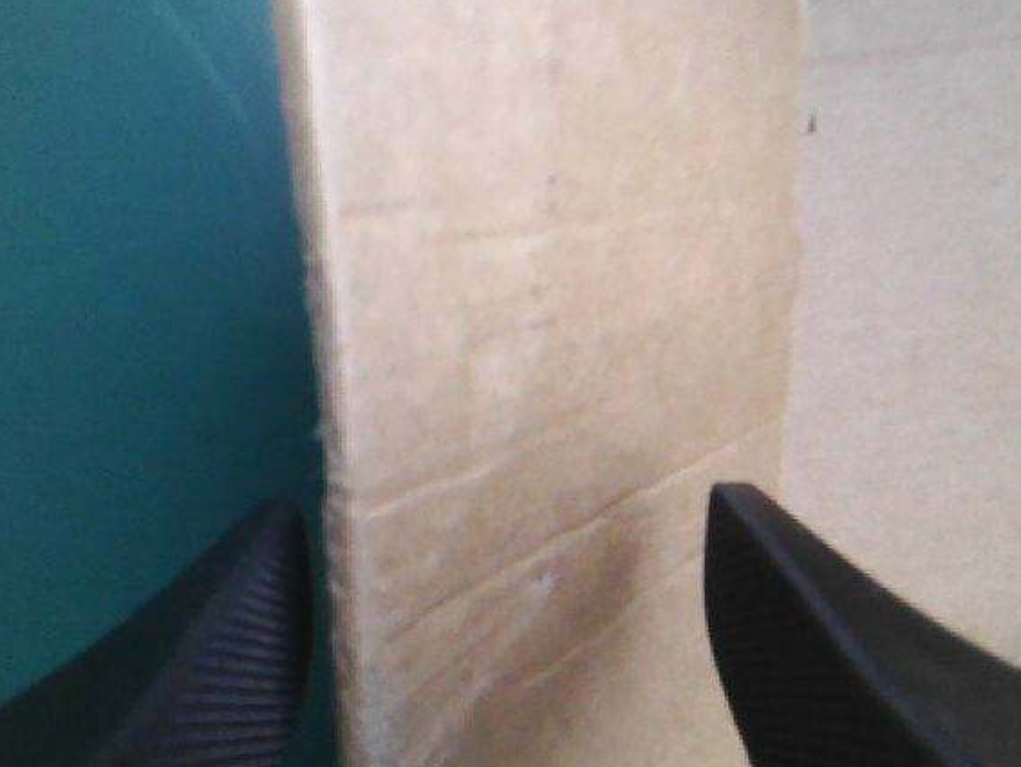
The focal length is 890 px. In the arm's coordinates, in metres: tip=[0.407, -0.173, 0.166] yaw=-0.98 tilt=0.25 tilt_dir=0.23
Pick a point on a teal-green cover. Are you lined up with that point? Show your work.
Teal-green cover: pixel (120, 388)
Going straight down, the gripper lands at: (469, 410)
Error right in the image ≈ -0.077 m
Error up in the image ≈ 0.009 m
Image right, in the arm's axes = (cos(yaw), sin(yaw)) = (cos(-0.98), sin(-0.98)) = (0.557, -0.830)
Image up, in the arm's axes = (-sin(yaw), cos(yaw)) = (0.830, 0.557)
Move = error right × image right + error up × image up = -0.077 × (0.557, -0.830) + 0.009 × (0.830, 0.557) = (-0.035, 0.069) m
Goal = tip + move = (0.407, -0.173) + (-0.035, 0.069) = (0.372, -0.104) m
Distance to move = √((-0.035)² + 0.069²) = 0.077 m
Lined up (within 0.02 m)? 0.077 ≥ 0.02, so no
